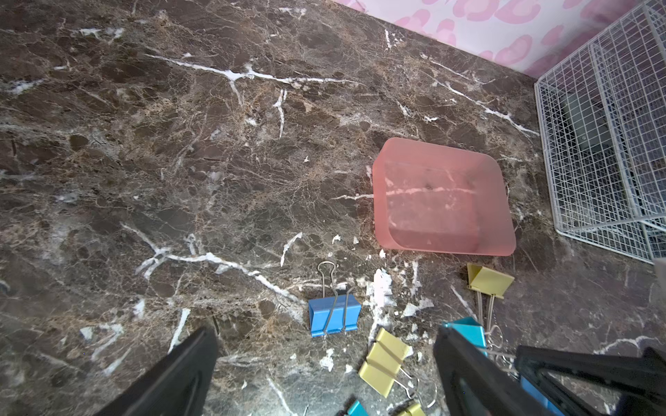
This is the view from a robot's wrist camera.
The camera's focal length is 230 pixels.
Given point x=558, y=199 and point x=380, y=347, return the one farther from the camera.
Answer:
Point x=558, y=199
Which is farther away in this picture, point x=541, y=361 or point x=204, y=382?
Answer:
Point x=541, y=361
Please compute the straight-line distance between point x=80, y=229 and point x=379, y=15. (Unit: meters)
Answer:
About 0.52 meters
